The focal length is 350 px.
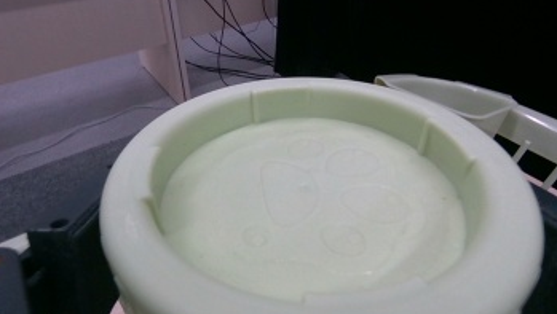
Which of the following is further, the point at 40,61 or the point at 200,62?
the point at 200,62

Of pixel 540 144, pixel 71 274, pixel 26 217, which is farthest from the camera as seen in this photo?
pixel 26 217

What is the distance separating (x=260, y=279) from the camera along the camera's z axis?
0.226 ft

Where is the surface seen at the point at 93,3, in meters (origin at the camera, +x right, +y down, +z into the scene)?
(-0.659, -0.545, 1.175)

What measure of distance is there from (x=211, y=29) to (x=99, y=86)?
699 millimetres

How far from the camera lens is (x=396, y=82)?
0.254 metres

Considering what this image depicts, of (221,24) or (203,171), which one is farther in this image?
(221,24)

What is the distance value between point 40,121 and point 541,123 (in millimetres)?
1781

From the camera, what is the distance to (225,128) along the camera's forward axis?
0.111 m

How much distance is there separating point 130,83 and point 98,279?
1899mm

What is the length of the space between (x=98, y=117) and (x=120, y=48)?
1.298 ft

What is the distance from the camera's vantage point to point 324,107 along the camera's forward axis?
0.124m

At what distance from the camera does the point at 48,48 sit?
116.1 centimetres

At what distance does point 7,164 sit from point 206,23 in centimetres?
98.1

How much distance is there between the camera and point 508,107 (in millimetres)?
240

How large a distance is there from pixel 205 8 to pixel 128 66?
0.727 metres

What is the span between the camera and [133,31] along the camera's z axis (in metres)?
1.314

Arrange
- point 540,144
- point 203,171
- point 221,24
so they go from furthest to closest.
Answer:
1. point 221,24
2. point 540,144
3. point 203,171

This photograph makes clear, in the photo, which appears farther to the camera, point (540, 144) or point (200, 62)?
point (200, 62)

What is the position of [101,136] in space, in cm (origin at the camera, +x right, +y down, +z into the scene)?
(-76.3, -9.0, 145.3)

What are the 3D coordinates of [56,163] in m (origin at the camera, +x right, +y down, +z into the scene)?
(-0.873, 0.025, 1.321)

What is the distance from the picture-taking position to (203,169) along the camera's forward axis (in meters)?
0.092

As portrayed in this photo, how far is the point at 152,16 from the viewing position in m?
1.331
